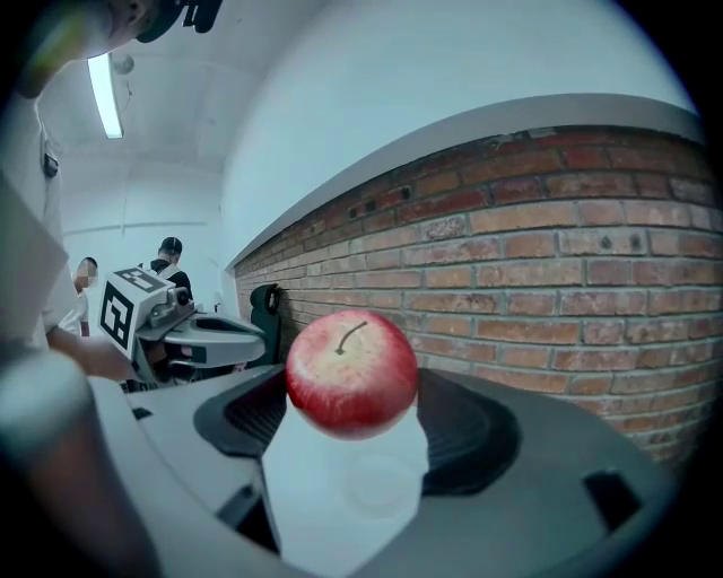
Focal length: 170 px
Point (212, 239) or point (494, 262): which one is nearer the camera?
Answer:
Point (494, 262).
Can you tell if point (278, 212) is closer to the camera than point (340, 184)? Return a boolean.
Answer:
False
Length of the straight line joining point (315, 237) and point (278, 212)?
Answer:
Roughly 19 cm.
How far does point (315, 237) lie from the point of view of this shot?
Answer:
Roughly 71 cm.
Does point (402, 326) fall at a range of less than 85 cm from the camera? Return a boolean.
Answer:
True
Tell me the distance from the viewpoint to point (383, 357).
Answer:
Roughly 7 cm.
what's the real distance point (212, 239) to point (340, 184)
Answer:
Roughly 244 cm.
